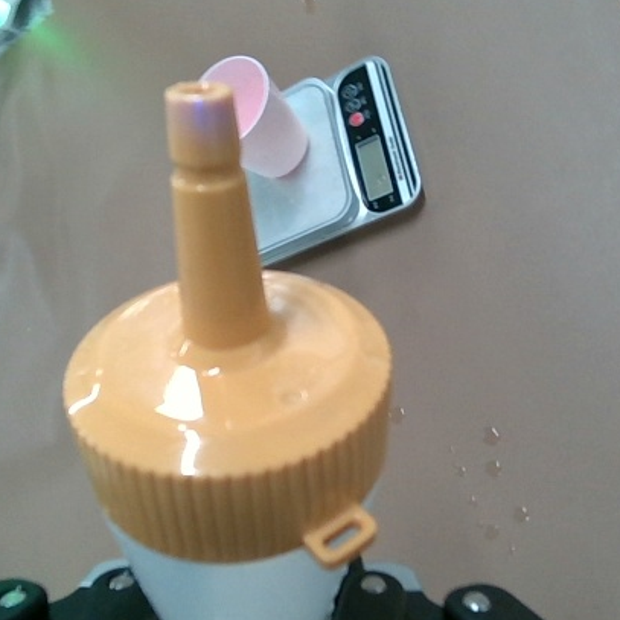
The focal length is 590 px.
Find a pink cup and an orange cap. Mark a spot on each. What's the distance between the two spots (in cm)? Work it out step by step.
Pink cup: at (262, 113), depth ~ 43.2 cm
Orange cap: at (224, 413), depth ~ 7.6 cm
Offset across the image ~ 16.6 cm
Depth offset = 43.2 - 7.6 = 35.6 cm
Distance = sqrt(offset across the image**2 + depth offset**2) = sqrt(16.6**2 + 35.6**2) = 39.3 cm
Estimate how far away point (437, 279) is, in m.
0.47
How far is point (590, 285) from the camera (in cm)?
41.5
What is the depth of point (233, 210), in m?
0.07
